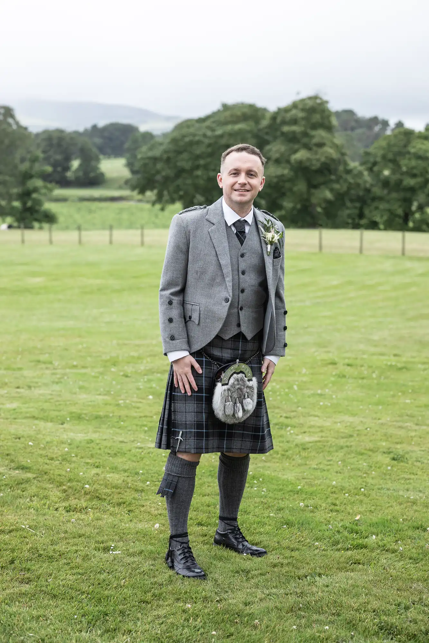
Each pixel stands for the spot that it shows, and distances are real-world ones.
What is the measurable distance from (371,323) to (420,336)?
5.26 ft

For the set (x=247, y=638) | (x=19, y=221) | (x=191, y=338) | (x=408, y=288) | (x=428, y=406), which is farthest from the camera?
(x=19, y=221)

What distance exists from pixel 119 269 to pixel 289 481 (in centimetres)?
1955

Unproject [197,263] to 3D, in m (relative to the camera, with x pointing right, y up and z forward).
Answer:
(-0.10, 0.32, 3.84)

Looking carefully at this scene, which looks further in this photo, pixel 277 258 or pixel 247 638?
pixel 277 258

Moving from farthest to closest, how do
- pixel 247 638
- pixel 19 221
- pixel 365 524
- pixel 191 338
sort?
pixel 19 221
pixel 365 524
pixel 191 338
pixel 247 638

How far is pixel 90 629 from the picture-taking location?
10.6ft

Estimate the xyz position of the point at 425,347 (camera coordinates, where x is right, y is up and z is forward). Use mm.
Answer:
(3764, -455, 12297)

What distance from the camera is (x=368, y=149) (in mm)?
52719

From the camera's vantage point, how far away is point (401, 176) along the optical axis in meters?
49.4

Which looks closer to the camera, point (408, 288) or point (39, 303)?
point (39, 303)

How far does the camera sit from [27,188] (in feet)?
176

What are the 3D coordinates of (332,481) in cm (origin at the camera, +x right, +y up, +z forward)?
(96, -130, 563)

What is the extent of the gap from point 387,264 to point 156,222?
112 feet

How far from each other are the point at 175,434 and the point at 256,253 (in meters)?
1.12

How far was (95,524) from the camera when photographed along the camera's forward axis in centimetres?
447

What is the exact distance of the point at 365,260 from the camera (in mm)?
28547

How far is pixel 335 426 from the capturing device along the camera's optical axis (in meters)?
7.26

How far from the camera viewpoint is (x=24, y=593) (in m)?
3.54

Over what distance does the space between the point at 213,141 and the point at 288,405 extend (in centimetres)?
4685

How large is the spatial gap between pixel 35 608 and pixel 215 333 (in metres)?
1.65

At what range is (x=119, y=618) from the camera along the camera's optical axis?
131 inches

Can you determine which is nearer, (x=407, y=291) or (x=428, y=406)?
(x=428, y=406)
